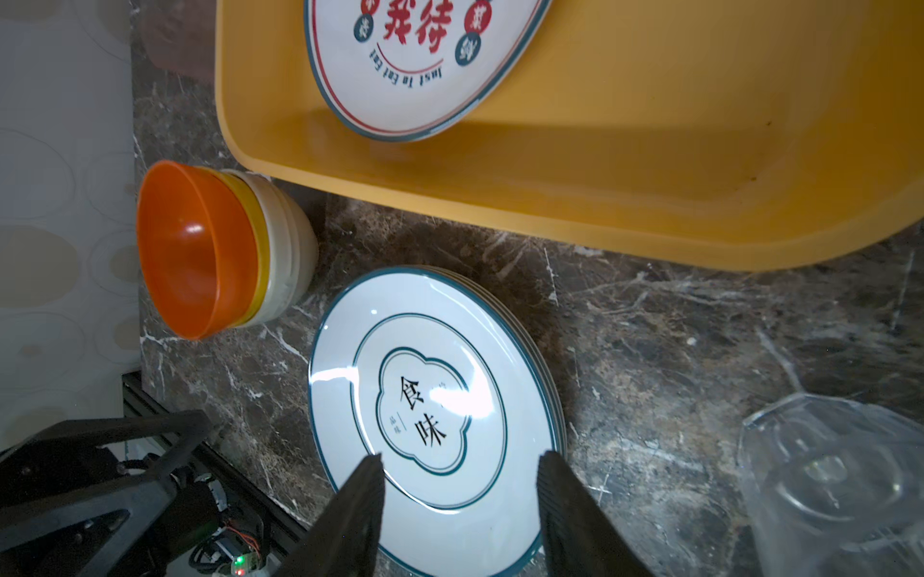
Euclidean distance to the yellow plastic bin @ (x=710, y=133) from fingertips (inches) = 7.1
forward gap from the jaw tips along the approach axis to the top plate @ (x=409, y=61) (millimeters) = 194
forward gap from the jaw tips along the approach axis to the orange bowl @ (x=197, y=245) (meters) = 0.186
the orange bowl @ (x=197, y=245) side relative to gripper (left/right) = left
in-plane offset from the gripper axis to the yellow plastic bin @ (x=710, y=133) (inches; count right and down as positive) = [4.8, -3.1]
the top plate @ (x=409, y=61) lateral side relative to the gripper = left
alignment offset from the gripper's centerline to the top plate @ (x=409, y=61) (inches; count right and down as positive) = [-1.3, -4.6]
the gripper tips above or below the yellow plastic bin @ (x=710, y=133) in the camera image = below
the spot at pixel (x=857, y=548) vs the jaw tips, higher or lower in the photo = lower
